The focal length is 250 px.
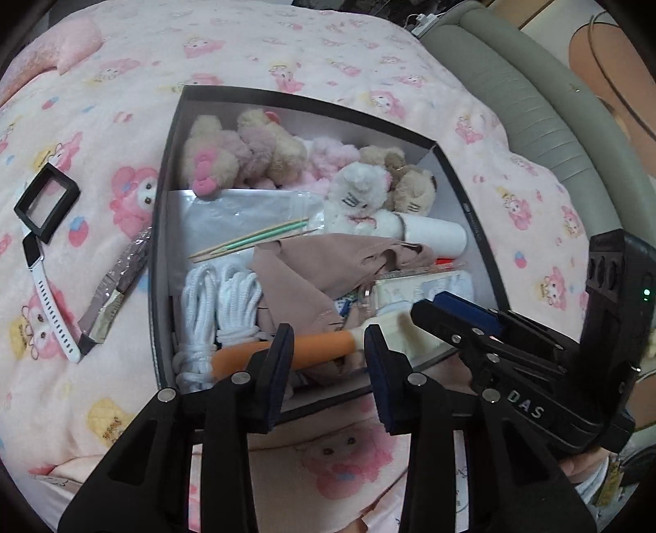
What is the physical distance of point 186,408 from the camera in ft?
0.212

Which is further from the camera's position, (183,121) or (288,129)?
(288,129)

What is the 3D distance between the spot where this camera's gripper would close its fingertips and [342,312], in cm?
5.8

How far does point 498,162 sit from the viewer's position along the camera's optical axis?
43.9 centimetres

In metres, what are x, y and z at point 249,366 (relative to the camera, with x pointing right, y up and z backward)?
(-0.030, -0.038, -0.088)

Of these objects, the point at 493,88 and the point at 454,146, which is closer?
the point at 454,146

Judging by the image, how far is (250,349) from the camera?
0.132m

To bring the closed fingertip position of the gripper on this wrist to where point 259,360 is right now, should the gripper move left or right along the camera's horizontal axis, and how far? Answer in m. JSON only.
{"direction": "left", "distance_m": 0.027}

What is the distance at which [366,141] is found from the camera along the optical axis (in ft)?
0.837

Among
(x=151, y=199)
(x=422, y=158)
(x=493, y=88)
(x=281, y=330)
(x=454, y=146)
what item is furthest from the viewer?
(x=493, y=88)

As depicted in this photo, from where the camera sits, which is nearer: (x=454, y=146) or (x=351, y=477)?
(x=351, y=477)

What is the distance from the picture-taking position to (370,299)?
0.189m

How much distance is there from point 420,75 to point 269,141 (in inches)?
20.48

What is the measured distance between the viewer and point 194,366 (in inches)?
4.66

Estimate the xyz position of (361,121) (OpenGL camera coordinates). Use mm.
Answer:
(37, 154, -233)

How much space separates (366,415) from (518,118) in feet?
3.129

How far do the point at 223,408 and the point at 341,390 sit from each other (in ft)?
0.273

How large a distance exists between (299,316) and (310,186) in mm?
112

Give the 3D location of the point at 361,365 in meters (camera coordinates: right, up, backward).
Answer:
(0.025, -0.069, -0.168)

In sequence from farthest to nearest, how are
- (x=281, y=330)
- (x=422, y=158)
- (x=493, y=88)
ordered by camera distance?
1. (x=493, y=88)
2. (x=422, y=158)
3. (x=281, y=330)

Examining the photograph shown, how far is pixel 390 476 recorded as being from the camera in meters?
0.152

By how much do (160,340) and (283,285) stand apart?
0.284 ft

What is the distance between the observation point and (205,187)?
0.149m

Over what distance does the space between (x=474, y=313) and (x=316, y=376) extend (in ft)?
0.393

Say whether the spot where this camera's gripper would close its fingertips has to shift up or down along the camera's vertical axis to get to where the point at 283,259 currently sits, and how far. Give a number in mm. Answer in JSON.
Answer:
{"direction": "up", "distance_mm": 40}

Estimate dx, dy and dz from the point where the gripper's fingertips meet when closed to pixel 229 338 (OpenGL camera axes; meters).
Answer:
(-0.058, -0.008, -0.009)

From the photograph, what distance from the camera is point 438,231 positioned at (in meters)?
0.241
